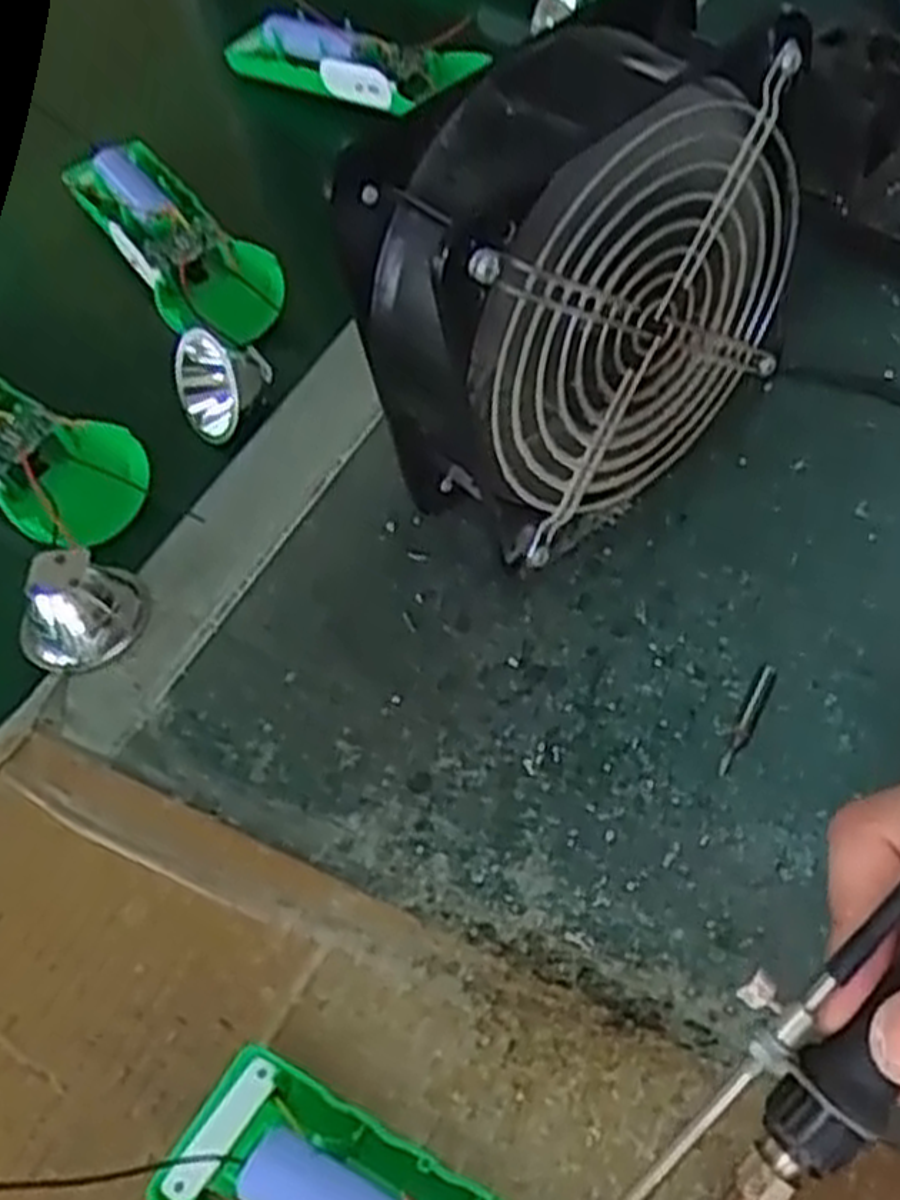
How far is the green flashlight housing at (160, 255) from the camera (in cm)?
48.3
